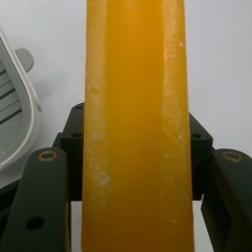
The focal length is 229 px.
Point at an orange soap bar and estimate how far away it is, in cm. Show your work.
Location: (136, 126)
Opposite edges: (84, 126), (189, 126)
Size in pixels = 189 - 84 = 105 px
True size: about 3.4 cm
Depth = focal length * true size / size in pixels = 229 * 3.4 / 105 = 7.4 cm
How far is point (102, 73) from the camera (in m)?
0.07
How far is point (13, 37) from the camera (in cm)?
21.7
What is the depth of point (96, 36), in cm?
7.6
